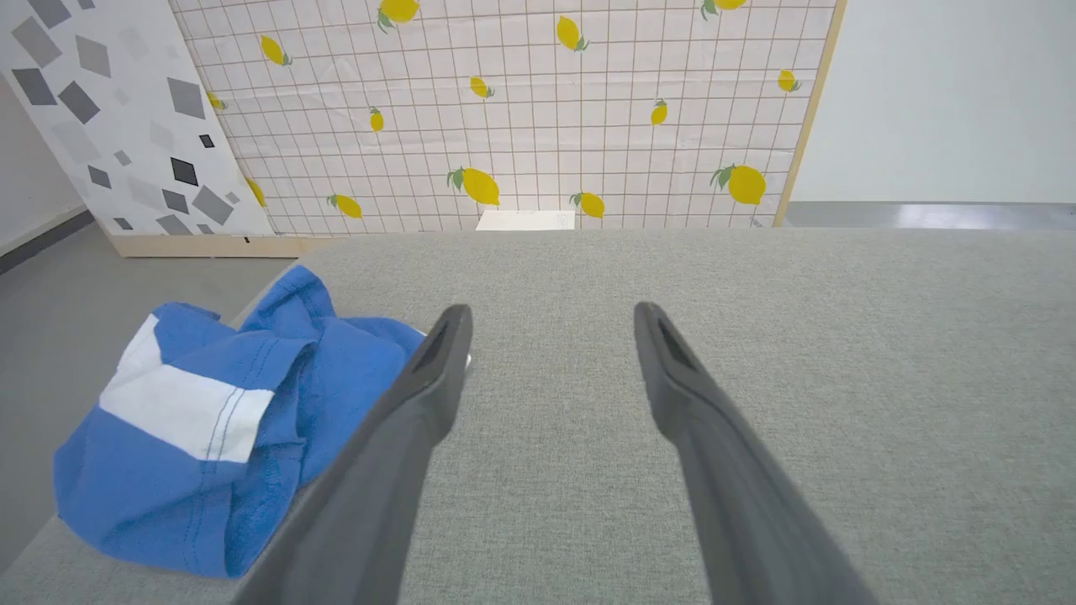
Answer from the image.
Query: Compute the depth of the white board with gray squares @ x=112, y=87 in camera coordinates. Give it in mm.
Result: 869 mm
